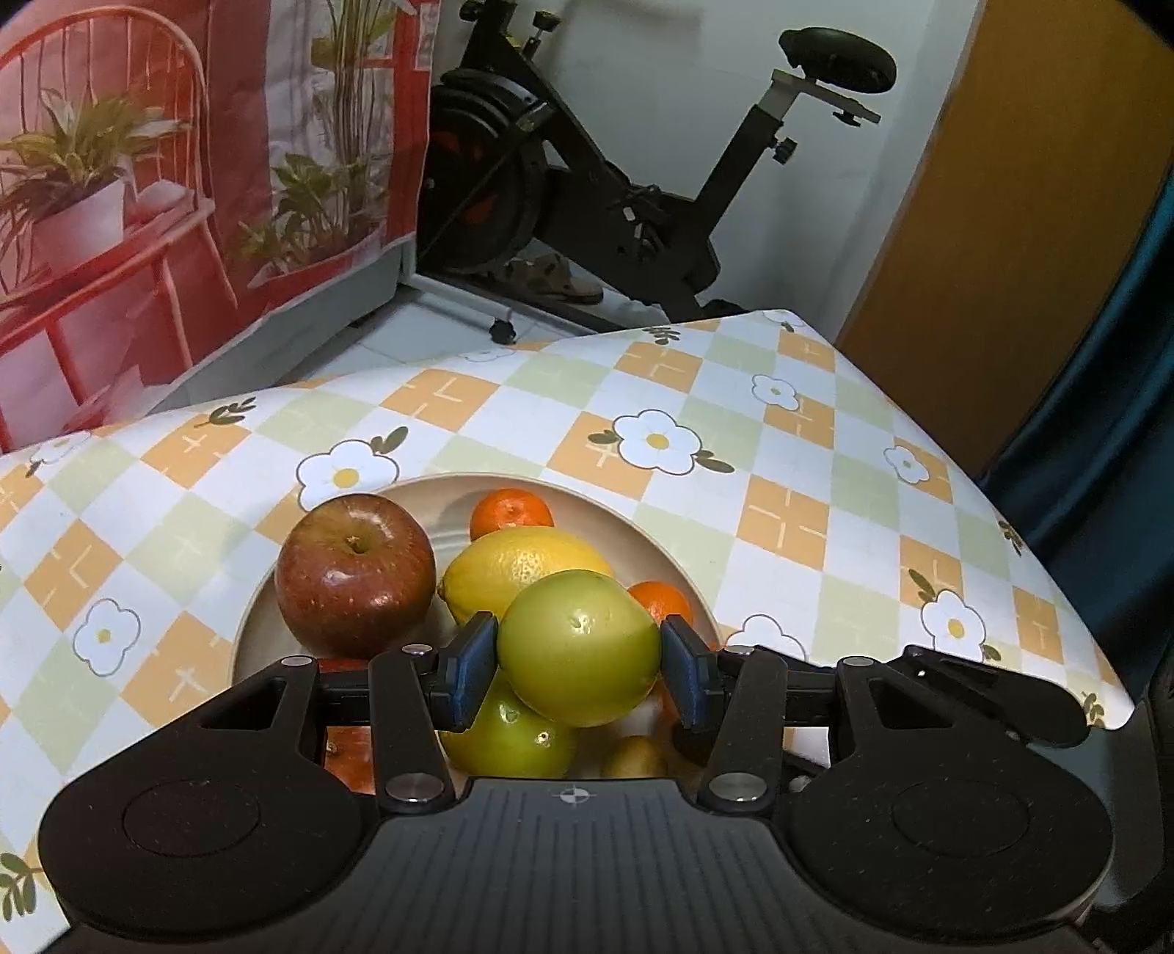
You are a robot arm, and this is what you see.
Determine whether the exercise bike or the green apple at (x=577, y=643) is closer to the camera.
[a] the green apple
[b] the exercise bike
a
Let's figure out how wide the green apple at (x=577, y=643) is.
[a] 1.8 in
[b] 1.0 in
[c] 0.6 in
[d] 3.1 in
a
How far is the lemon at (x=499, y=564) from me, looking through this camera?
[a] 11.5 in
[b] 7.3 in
b
